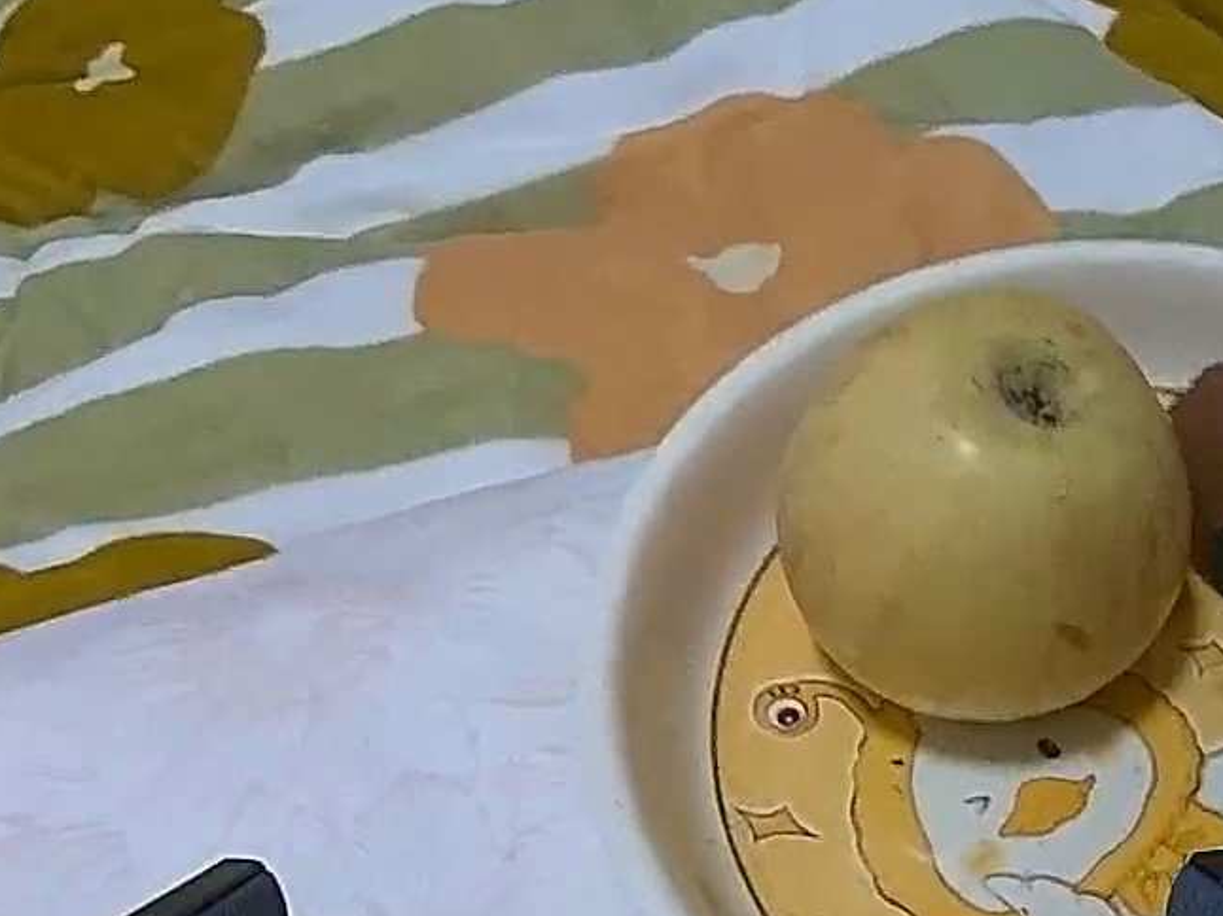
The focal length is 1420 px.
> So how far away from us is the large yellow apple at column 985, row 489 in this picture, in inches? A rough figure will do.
~8in.
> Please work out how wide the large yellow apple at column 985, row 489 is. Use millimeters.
~69mm.
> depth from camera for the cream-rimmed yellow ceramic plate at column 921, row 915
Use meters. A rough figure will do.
~0.23m.
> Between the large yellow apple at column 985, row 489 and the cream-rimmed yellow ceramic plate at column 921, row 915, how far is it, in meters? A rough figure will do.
~0.07m.
